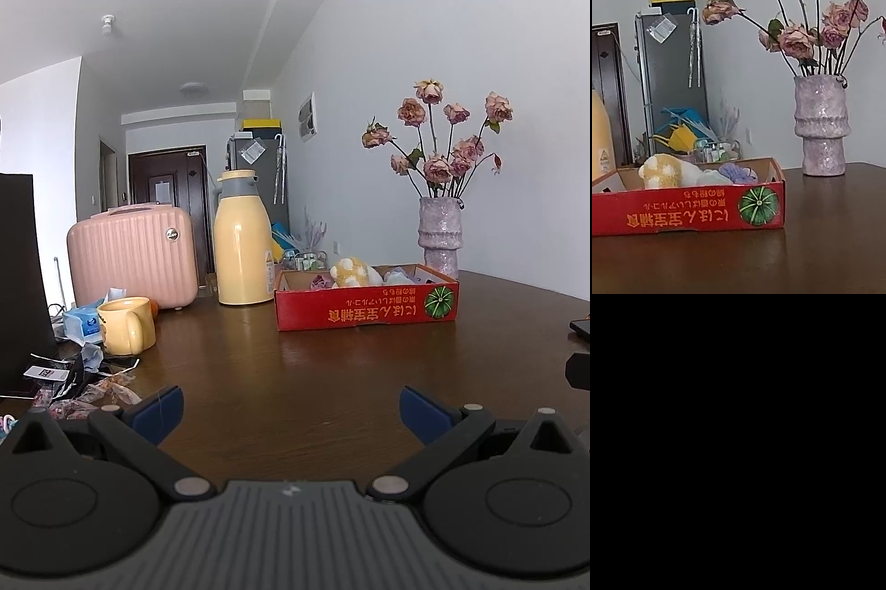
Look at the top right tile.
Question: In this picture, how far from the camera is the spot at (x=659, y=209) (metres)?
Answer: Around 0.556 m

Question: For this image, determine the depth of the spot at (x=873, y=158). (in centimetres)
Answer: Around 107.1 cm

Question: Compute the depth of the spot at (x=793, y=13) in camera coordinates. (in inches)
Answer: Around 59.5 in

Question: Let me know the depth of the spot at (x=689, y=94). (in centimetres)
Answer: Around 344.7 cm

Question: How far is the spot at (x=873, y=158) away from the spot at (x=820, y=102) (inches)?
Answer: Around 11.8 in

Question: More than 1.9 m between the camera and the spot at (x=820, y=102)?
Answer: No

